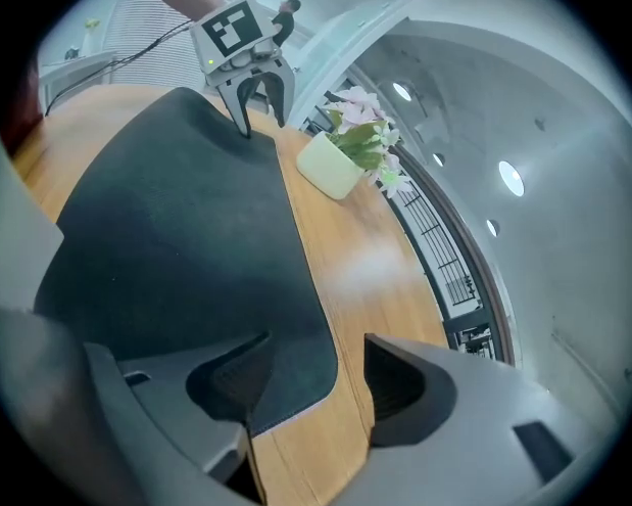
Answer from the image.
How far is point (255, 188) from where the picture was taken? Answer: 0.179 metres.
Does point (204, 369) sit beyond the 0.023 metres mark from the camera? Reply YES or NO. Answer: YES.
So is point (275, 244) further from the camera than 0.26 metres, would you say? Reply YES or NO. Answer: NO.
I want to know how far point (274, 391) is from the camera. Answer: 0.091 metres.
